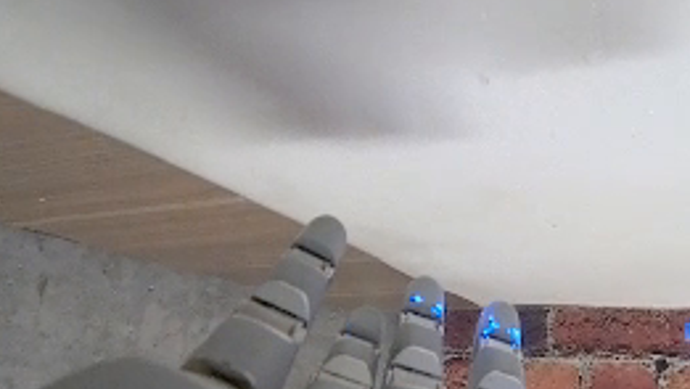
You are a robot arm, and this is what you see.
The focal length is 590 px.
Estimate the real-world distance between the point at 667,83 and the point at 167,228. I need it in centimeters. 37.0 centimetres
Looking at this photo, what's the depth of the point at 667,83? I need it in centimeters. 19.3 centimetres
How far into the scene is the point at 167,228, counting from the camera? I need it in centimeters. 47.2 centimetres
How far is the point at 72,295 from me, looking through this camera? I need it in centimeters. 52.8 centimetres
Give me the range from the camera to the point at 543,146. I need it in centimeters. 25.4 centimetres
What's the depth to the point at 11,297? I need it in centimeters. 48.9 centimetres
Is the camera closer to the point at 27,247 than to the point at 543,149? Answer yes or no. No
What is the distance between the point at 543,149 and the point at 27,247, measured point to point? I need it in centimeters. 40.8 centimetres
